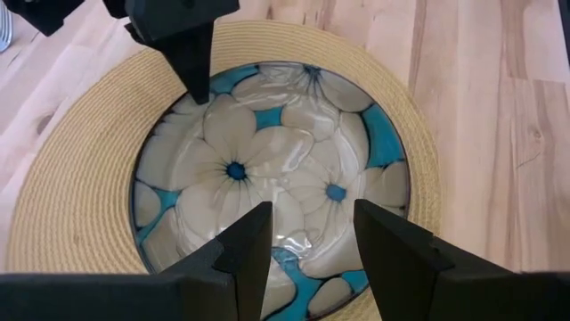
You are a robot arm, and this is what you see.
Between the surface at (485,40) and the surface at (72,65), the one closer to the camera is the surface at (485,40).
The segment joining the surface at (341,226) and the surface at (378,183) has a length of 0.044 m.
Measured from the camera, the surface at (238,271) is 0.059 m away.
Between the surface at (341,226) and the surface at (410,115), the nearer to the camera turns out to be the surface at (341,226).
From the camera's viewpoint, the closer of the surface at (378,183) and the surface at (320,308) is the surface at (320,308).
